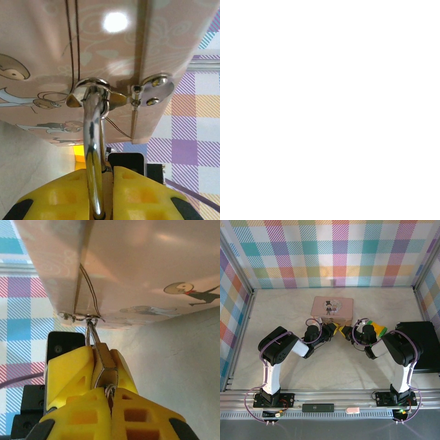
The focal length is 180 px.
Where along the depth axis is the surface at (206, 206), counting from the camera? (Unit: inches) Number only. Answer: 23.8
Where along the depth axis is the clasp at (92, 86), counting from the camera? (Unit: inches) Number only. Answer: 2.7
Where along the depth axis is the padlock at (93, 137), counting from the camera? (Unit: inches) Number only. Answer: 2.4
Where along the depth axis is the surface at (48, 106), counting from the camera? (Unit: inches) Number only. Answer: 3.7
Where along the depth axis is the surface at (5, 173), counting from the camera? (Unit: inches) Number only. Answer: 5.3
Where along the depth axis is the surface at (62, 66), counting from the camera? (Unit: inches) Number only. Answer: 2.5
